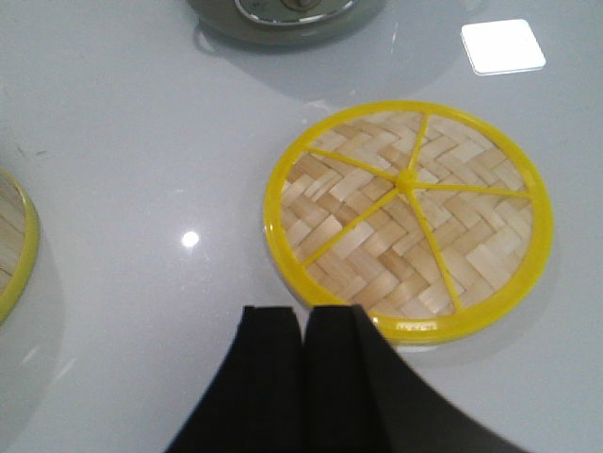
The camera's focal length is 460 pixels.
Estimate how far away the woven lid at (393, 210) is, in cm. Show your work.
Real size ≈ 21.5 cm
Edges: (279, 161), (539, 274)
Size in the image = sqrt((539 - 279)^2 + (274 - 161)^2) = 283 px
Depth = focal length * real size / size in the image = 460 * 21.5 / 283 = 34.9 cm
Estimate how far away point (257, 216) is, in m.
0.395
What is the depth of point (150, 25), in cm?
53.7
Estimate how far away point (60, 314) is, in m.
0.361
